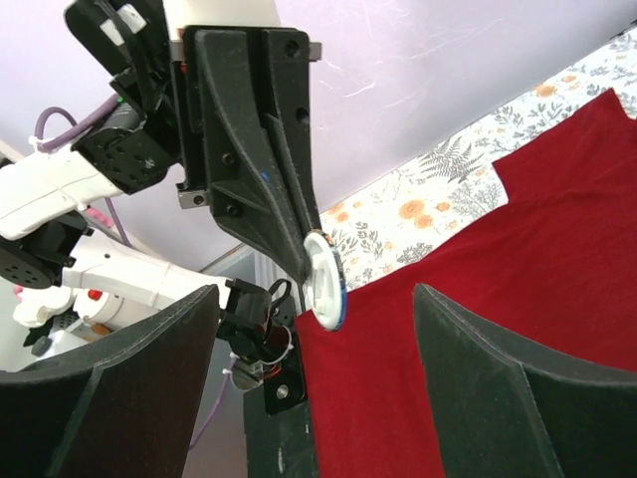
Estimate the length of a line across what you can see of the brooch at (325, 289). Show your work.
Physical span ≈ 4.1 cm
Edge pixels: (317, 232), (331, 331)
Apparent span = sqrt((331 - 317)^2 + (331 - 232)^2) = 100 px
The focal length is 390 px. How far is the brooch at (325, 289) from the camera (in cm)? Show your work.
Depth = focal length * physical span / apparent span = 390 * 4.1 / 100 = 16.0 cm
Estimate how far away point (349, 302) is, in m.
0.615
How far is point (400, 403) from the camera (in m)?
0.463
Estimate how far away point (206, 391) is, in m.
0.662
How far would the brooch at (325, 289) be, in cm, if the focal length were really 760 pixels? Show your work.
Depth = focal length * physical span / apparent span = 760 * 4.1 / 100 = 31.2 cm
